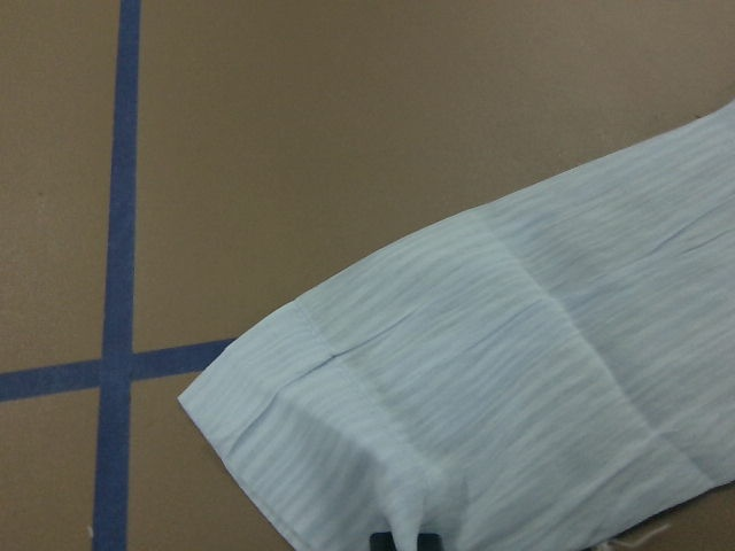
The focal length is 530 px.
distance from camera to the spot at (505, 498): 16.6cm
the spot at (619, 40) camera depth: 27.1cm
deeper object, the spot at (376, 223) vs the spot at (383, 515): the spot at (376, 223)
depth to the spot at (151, 215): 21.0cm
the spot at (37, 480) z-depth: 16.3cm
depth at the spot at (554, 425): 17.8cm
